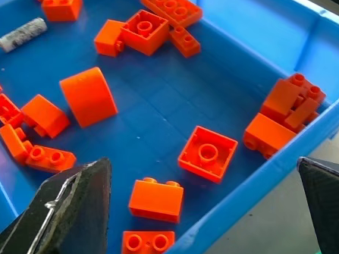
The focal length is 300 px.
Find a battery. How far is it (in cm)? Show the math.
Location: (22, 34)
Edge pixels: (0, 47), (44, 22)
Size in the image = √((44 − 0)² + (47 − 22)²) = 51 px
Physical size ≈ 4.7 cm
Depth = focal length × physical size ÷ size in the image = 300 × 4.7 ÷ 51 = 27.6 cm
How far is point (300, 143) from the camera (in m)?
0.152
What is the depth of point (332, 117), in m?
0.161
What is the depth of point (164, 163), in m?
0.207
